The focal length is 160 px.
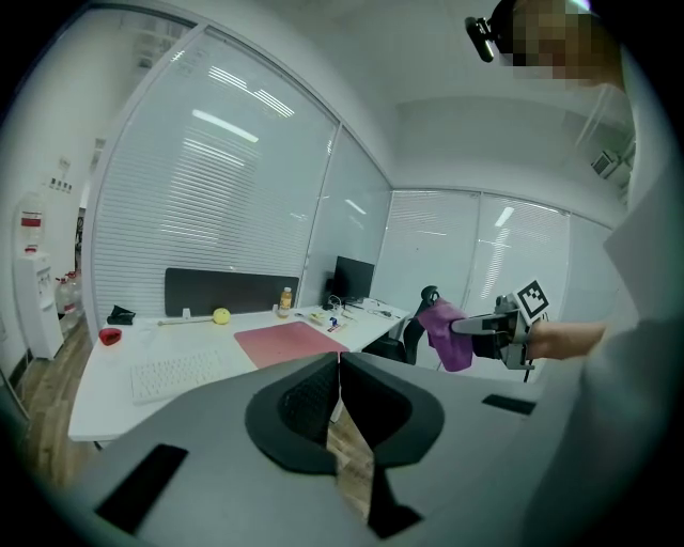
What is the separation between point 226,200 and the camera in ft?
2.17

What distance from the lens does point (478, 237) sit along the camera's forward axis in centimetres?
143.7

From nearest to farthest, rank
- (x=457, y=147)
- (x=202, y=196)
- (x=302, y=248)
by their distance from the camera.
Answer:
(x=202, y=196), (x=302, y=248), (x=457, y=147)

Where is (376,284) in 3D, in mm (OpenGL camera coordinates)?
(502, -129, -2120)

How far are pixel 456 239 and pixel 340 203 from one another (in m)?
1.37

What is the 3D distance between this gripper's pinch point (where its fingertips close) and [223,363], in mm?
544

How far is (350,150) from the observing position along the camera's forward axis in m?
1.25

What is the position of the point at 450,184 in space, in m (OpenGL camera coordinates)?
(1.362, 1.114, -1.595)

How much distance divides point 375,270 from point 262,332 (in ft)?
5.54

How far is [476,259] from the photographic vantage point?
56.94 inches

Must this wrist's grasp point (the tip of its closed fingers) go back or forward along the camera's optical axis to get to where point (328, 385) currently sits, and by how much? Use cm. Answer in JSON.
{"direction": "back", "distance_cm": 2.2}

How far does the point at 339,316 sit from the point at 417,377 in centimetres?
110.9

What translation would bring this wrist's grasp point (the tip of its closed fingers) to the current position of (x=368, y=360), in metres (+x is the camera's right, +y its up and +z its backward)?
(0.010, 0.001, 0.018)

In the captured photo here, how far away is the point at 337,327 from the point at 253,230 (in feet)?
2.53

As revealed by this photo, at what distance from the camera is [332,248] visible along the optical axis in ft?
4.49

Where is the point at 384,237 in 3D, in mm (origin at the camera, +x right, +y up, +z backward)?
(605, 503, -2094)

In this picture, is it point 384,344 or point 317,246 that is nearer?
point 317,246

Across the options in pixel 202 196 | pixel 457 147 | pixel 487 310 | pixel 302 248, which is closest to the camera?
pixel 202 196

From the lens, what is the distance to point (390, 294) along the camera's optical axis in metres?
2.00

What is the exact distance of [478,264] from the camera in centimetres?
142.9

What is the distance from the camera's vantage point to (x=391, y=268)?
201.7 centimetres

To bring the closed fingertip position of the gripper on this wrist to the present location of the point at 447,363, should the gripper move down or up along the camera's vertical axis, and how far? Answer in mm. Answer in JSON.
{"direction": "down", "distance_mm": 133}

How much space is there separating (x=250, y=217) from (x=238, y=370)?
73.3 centimetres

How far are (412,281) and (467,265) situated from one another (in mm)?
663

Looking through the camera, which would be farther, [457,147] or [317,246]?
[457,147]

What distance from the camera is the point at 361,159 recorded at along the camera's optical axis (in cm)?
140.4

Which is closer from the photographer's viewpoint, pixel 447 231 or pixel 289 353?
pixel 289 353
